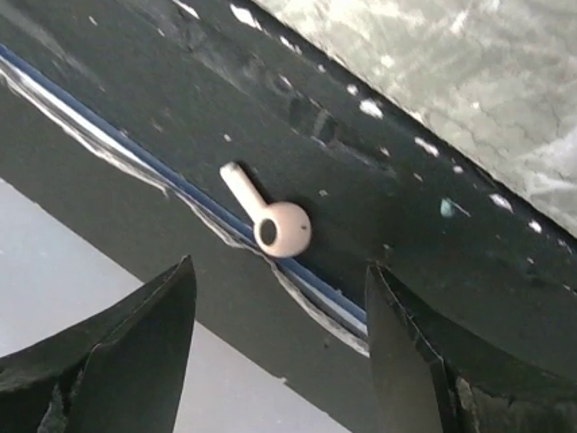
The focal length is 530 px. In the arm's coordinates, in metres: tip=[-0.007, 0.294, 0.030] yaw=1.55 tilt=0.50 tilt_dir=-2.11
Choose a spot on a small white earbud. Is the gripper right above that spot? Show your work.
Small white earbud: at (281, 224)
Spot straight below the gripper: (292, 257)
Gap right in the image ≈ -0.003 m
Gap up in the image ≈ 0.011 m
Image right, in the arm's axes = (cos(yaw), sin(yaw)) = (cos(1.55), sin(1.55)) = (0.021, 1.000)
Image up, in the arm's axes = (-sin(yaw), cos(yaw)) = (-1.000, 0.021)
Move = gap right × image right + gap up × image up = -0.003 × (0.021, 1.000) + 0.011 × (-1.000, 0.021) = (-0.011, -0.003) m
Goal = tip + move = (-0.007, 0.294) + (-0.011, -0.003) = (-0.018, 0.291) m
Distance to move = √((-0.011)² + (-0.003)²) = 0.011 m
Lined up (within 0.02 m)? 0.011 < 0.02, so yes
